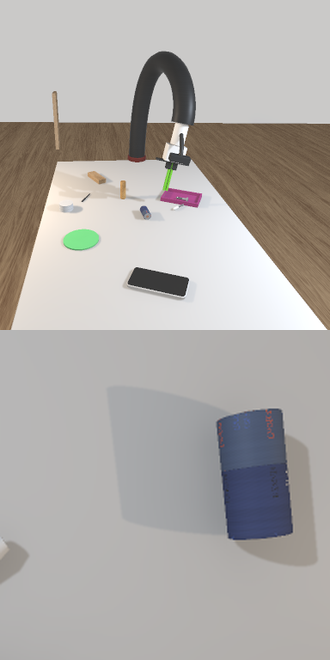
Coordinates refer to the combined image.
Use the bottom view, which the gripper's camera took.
Q1. Depth-wise, the battery at pixel 254,474 or the spot at 315,463: which comes first?
A1. the battery at pixel 254,474

Q2. Depth-wise, the spot at 246,369 or the spot at 39,486: which comes first?
A2. the spot at 39,486

Q3. The spot at 129,425 is how far from the camera? A rough figure will do.
A3. 19cm

Q4. For this image, determine the depth of the spot at 190,523. A rough figure will do.
A4. 20cm

Q5. What depth would a depth sensor at the camera report for the spot at 279,562? A rough figure will do.
A5. 21cm

Q6. For this image, determine the depth of the spot at 290,453. A rough figure will do.
A6. 22cm

Q7. How much is the distance from the spot at 190,523 to the battery at pixel 254,474? A rough figure will do.
A7. 3cm

